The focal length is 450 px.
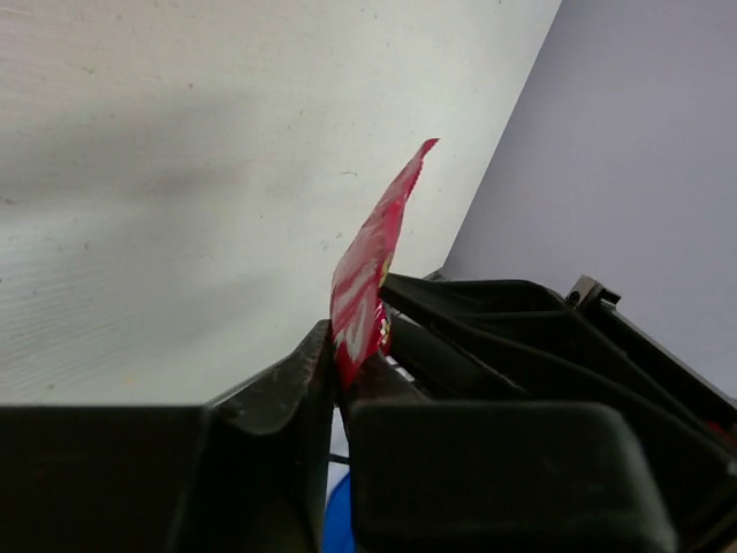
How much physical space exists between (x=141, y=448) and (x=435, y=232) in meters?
0.539

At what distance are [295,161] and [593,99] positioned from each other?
0.477 m

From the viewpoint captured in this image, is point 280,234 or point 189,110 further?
point 280,234

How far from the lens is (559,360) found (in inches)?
5.71

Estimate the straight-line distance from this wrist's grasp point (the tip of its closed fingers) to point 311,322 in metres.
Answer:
0.232

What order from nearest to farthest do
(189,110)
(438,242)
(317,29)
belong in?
(189,110) < (317,29) < (438,242)

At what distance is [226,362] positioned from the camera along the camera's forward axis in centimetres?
29.5

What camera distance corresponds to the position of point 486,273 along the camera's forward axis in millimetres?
687

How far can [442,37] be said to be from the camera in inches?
12.74

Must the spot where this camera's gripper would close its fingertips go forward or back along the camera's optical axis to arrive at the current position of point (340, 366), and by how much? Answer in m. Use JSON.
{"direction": "back", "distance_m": 0.038}

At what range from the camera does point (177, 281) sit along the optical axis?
221mm

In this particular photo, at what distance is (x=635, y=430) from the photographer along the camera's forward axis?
0.418 ft

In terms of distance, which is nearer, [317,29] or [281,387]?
[281,387]

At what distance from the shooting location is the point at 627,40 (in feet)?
1.733

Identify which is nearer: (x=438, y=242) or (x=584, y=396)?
(x=584, y=396)

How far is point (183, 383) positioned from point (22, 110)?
0.574 ft

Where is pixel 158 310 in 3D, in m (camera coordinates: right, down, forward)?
(-0.098, 0.014, 0.219)

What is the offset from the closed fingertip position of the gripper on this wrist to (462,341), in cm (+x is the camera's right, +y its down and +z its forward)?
(4.1, 0.5, 0.9)

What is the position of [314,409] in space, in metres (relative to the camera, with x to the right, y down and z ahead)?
(-0.008, 0.024, 0.085)

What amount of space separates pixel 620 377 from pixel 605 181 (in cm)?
51.6

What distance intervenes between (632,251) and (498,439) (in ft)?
2.141

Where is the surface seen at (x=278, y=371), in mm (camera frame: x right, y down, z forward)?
(-18, 20, 98)

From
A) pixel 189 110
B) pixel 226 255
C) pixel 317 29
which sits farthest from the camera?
pixel 226 255

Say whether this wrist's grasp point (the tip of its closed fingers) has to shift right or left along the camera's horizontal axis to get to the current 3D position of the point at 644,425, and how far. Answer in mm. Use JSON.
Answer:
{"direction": "right", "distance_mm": 86}

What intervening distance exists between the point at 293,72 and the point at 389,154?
14.0 cm

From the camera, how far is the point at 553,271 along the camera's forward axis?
63.9cm

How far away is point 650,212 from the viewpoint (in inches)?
22.17
